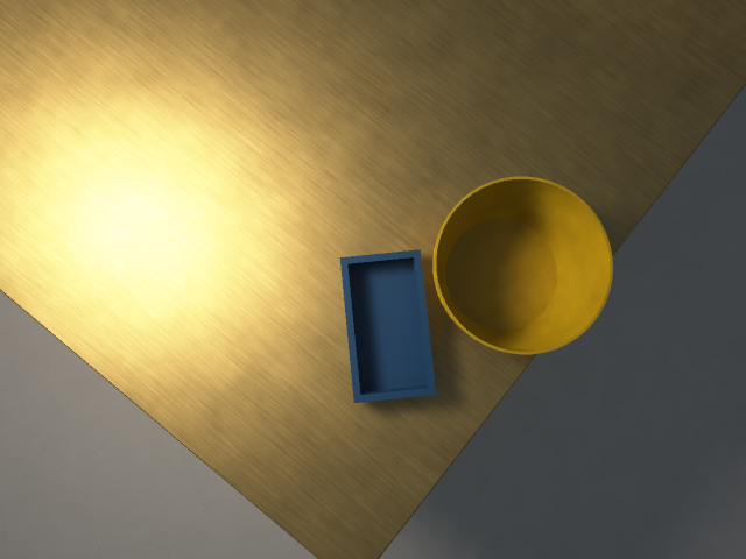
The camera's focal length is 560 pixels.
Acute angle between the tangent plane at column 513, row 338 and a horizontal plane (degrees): 73
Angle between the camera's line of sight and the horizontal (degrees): 85
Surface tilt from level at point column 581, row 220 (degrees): 82
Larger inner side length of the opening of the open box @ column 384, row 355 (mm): 150
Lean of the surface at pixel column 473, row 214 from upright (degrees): 18
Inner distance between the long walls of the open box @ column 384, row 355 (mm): 77
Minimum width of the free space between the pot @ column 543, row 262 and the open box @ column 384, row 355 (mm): 15
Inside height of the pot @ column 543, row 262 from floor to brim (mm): 98
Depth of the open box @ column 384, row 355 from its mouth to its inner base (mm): 29
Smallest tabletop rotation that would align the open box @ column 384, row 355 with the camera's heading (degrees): 6
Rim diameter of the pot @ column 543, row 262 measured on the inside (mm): 180
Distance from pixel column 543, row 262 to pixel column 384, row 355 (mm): 224
